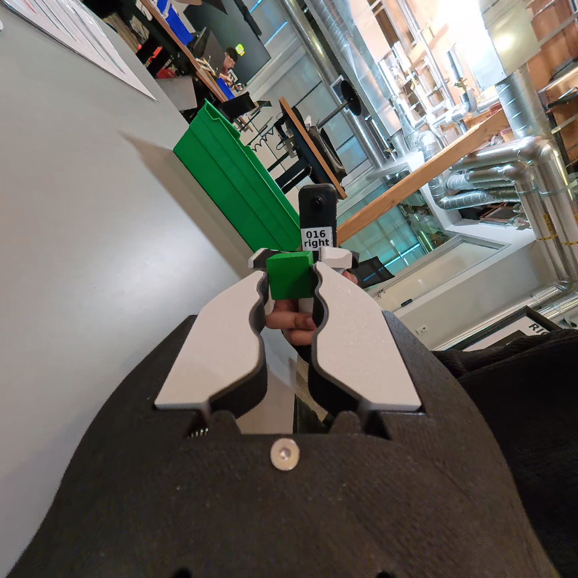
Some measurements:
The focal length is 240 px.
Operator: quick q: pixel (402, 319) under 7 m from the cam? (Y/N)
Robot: Y
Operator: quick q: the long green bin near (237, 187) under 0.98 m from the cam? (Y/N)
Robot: Y
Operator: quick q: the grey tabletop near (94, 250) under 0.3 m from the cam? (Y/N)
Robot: Y
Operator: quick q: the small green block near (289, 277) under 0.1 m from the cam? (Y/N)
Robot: N
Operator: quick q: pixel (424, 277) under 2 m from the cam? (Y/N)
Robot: N
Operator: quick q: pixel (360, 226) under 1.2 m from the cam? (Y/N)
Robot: N
